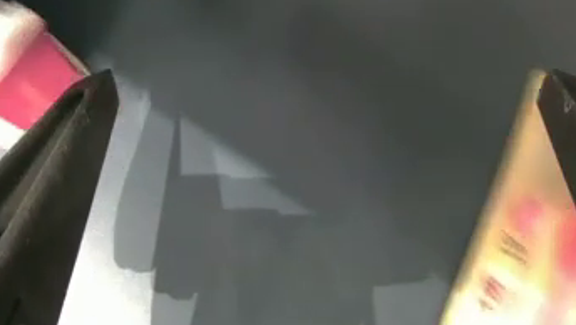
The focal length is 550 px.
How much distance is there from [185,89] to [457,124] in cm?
9.7

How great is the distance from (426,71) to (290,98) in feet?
0.171

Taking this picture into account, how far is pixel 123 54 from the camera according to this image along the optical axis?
18.0 centimetres

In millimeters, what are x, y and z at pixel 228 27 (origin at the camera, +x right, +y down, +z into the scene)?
(-21, -46, 187)

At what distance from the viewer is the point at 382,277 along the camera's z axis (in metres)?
0.183

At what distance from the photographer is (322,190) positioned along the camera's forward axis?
0.185 meters

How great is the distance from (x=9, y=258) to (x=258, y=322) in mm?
104

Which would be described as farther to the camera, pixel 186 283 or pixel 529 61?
pixel 529 61

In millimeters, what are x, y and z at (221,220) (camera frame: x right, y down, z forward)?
(-21, 18, 176)

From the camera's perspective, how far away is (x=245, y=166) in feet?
0.592

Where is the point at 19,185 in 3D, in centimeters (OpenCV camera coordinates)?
(-4.4, 0.4, 9.1)

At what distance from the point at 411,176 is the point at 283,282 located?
0.056m

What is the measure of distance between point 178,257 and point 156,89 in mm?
54

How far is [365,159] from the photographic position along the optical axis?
0.189 meters

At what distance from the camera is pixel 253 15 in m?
0.189

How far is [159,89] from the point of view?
0.589 feet

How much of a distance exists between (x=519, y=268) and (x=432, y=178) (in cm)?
4.1

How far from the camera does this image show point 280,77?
0.615 ft

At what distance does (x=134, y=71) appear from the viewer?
17.9cm
